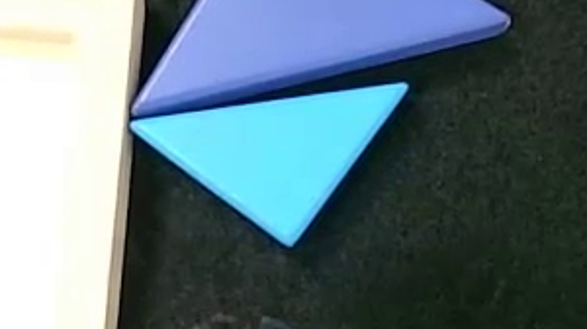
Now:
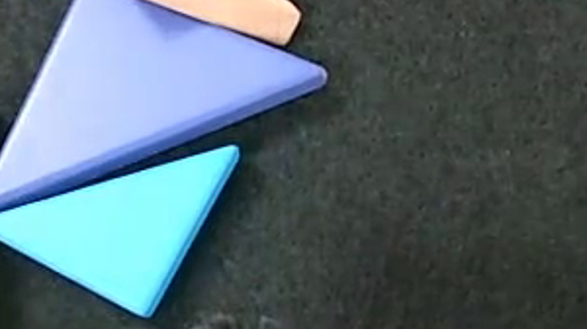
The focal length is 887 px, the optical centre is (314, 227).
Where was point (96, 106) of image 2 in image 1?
[268, 21]
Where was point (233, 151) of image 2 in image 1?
[402, 89]
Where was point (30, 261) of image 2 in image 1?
[178, 171]
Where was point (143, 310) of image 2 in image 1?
[287, 238]
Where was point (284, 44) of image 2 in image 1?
out of view
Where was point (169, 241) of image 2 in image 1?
[325, 173]
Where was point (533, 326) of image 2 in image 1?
out of view
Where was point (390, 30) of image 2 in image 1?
out of view
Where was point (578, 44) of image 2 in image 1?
out of view
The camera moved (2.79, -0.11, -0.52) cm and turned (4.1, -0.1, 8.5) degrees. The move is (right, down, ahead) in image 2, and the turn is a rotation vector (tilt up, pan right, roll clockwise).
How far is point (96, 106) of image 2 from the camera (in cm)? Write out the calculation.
Match in image 1: (268, 21)
Lens distortion: small
Corrected for the turn = (268, 21) rotated by (-4.1, 0.1, -8.5) degrees = (245, 95)
Parallax in x = 245 − 96 = 149 px
Pixels from centre = 245 − 314 = -69 px
Depth = (focal length × move right − pixels from centre × move ahead) / parallax = (887 × 2.79 − (-69) × (-0.52)) / 149 = (2474.73 − 35.88) / 149 = 2438.85 / 149 = 16.4 cm
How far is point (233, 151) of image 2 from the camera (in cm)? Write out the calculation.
Match in image 1: (402, 89)
Lens distortion: small
Corrected for the turn = (402, 89) rotated by (-4.1, 0.1, -8.5) degrees = (386, 142)
Parallax in x = 386 − 233 = 153 px
Pixels from centre = 386 − 314 = 72 px
Depth = (focal length × move right − pixels from centre × move ahead) / parallax = (887 × 2.79 − 72 × (-0.52)) / 153 = (2474.73 − (-37.44)) / 153 = 2512.17 / 153 = 16.4 cm
